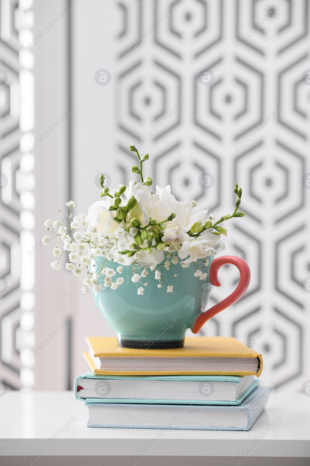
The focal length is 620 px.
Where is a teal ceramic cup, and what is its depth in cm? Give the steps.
Pixel: (164, 306)
Opposite edges: (107, 320), (249, 278)
Span in pixels = √((249 − 107)² + (320 − 278)²) = 148 px
Real span ≈ 15.1 cm
Depth = focal length × real span ÷ span in pixels = 620 × 15.1 ÷ 148 = 63.3 cm
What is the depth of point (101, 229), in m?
0.61
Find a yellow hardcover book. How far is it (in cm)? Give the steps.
Pixel: (174, 359)
Opposite edges: (83, 354), (261, 359)
Span in pixels = √((261 − 83)² + (359 − 354)²) = 178 px
Real span ≈ 17.7 cm
Depth = focal length × real span ÷ span in pixels = 620 × 17.7 ÷ 178 = 61.7 cm
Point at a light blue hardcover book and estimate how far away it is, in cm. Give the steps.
Pixel: (163, 389)
Opposite edges: (74, 389), (253, 389)
Span in pixels = 253 − 74 = 179 px
Real span ≈ 17.6 cm
Depth = focal length × real span ÷ span in pixels = 620 × 17.6 ÷ 179 = 61.0 cm
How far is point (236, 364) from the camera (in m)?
0.61
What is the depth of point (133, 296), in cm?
61.9
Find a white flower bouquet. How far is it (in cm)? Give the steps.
Pixel: (136, 234)
Opposite edges: (43, 243), (244, 214)
Span in pixels = √((244 − 43)² + (243 − 214)²) = 203 px
Real span ≈ 19.9 cm
Depth = focal length × real span ÷ span in pixels = 620 × 19.9 ÷ 203 = 60.8 cm
